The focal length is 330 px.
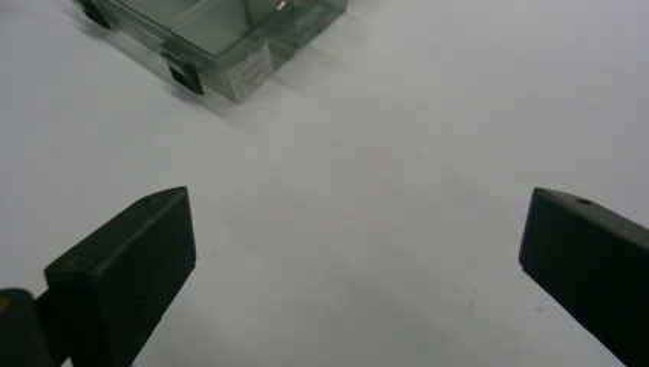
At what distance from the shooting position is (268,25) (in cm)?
19.9

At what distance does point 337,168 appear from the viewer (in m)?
0.196

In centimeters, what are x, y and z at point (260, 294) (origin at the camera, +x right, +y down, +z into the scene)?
(-3.1, 5.5, 16.5)

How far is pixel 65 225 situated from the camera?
0.189 metres

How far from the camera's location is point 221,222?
18.4 centimetres

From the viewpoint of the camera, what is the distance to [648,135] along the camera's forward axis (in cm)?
19.6

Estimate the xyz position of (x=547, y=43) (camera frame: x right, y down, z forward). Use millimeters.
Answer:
(160, -100, 237)

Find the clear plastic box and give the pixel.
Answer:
(222, 38)

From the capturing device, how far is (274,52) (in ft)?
0.721

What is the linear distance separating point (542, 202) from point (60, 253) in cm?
22.3

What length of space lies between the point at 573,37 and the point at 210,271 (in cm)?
29.0

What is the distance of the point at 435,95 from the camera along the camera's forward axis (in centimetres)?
21.9

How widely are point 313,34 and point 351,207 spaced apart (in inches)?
5.46

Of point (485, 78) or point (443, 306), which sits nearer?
point (443, 306)

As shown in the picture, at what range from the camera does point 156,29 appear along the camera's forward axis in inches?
8.12

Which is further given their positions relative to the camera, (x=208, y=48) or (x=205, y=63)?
(x=208, y=48)

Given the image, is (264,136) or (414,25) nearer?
(264,136)

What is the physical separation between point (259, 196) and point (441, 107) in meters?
0.128
